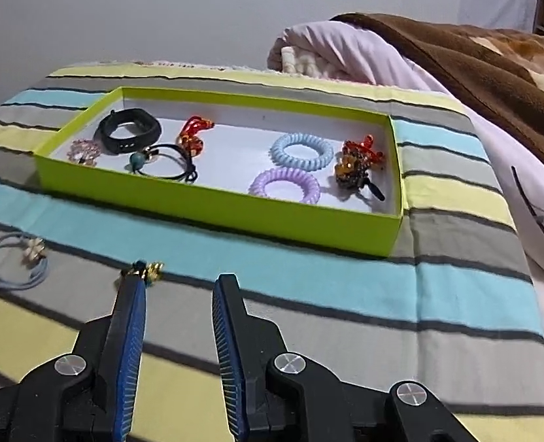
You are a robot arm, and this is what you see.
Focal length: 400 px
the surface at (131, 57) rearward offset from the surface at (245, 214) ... 990 millimeters
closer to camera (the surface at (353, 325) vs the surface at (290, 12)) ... the surface at (353, 325)
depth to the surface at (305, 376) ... 79 millimeters
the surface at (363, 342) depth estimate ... 212 millimeters
